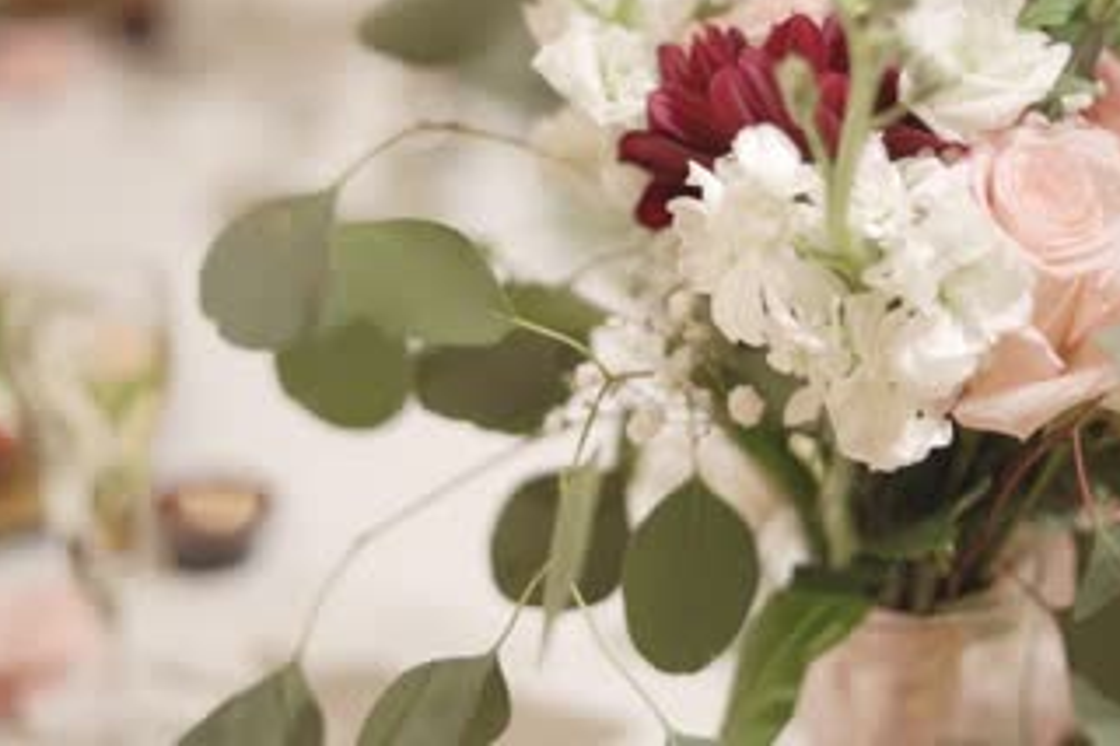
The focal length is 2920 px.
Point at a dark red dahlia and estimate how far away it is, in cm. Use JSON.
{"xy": [740, 103], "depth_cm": 70.7}
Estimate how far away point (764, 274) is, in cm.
69.0
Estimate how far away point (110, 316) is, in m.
1.00
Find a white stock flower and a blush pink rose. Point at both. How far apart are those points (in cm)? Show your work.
White stock flower: pixel (918, 309), depth ≈ 67.8 cm
Blush pink rose: pixel (1069, 264), depth ≈ 70.0 cm
Offset across the image ≈ 4.0 cm
Depth offset = 70.0 − 67.8 = 2.2 cm
Straight-line distance = √(offset across the image² + depth offset²) = √(4.0² + 2.2²) = 4.6 cm
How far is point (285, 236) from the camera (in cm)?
77.9
